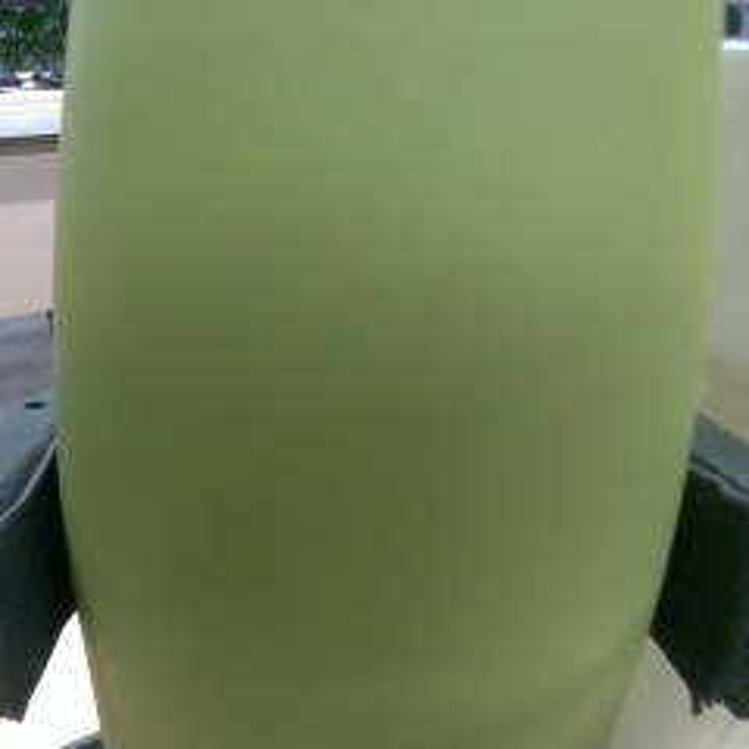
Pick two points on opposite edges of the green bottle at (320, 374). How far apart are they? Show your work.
True size: about 6.1 cm
Endpoints: (57, 374), (697, 374)
Size in pixels = 697 - 57 = 640 px
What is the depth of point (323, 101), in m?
0.05
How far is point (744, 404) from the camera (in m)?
0.11
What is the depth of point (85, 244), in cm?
6.0
